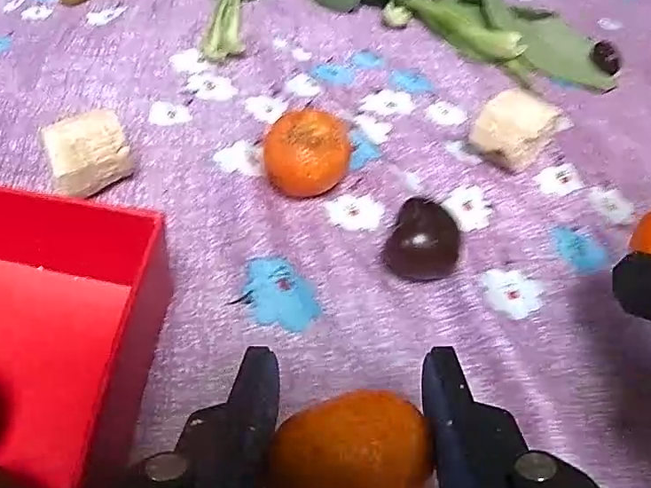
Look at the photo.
A bar sliding in from the right side of the image would reach which one last, the dark plum or the small dark fruit at 607,56? Answer: the dark plum
Does a push to the left in the image carry the dark plum away from or toward the small dark fruit at 607,56? Answer: away from
Sorting objects by depth in ascending order, with depth measured from the camera, which comes first, the orange mandarin at 351,466 or the dark plum? Answer: the orange mandarin
If the dark plum and the small dark fruit at 607,56 were towed in a line straight toward the camera, would the dark plum be in front? Answer: yes
If the camera faces along -z, as in OpenGL, which would have the smaller z coordinate, the small dark fruit at 607,56 or the orange mandarin at 351,466? Answer: the small dark fruit
